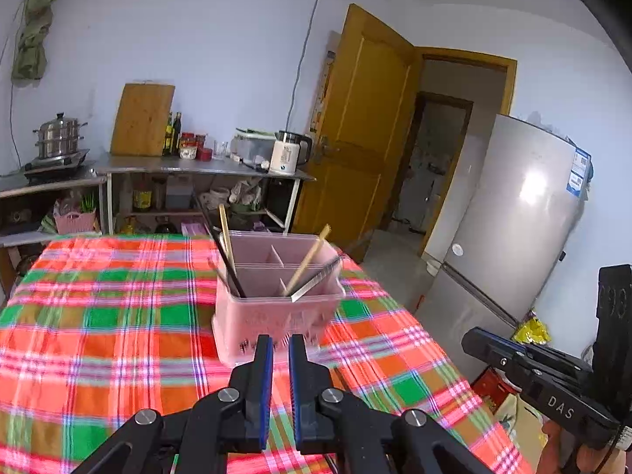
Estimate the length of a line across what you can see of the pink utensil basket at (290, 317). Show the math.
Actual size ≈ 16.8 cm
Edges: (275, 360), (282, 235)
Size in pixels = √((282 − 275)² + (360 − 235)²) = 125 px
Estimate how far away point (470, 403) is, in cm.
32.0
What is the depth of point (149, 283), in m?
0.409
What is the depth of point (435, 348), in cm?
42.1
